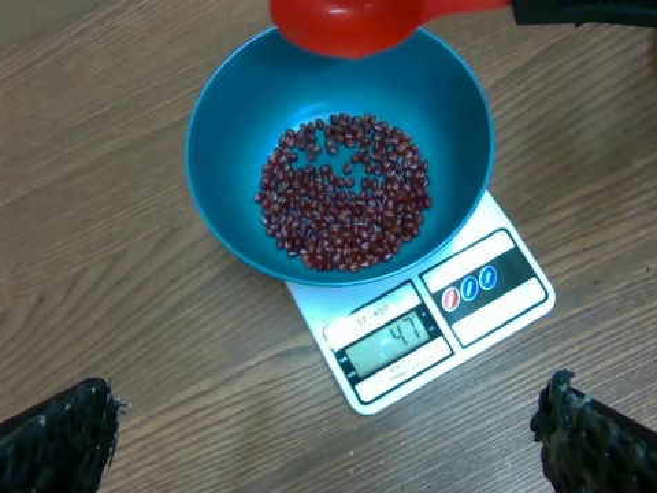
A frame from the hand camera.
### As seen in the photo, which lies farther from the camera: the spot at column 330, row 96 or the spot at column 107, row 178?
The spot at column 107, row 178.

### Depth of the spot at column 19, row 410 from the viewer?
31.4 centimetres.

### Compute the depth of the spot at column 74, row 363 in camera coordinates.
32.1 centimetres.

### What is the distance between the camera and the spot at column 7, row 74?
41.4 centimetres.

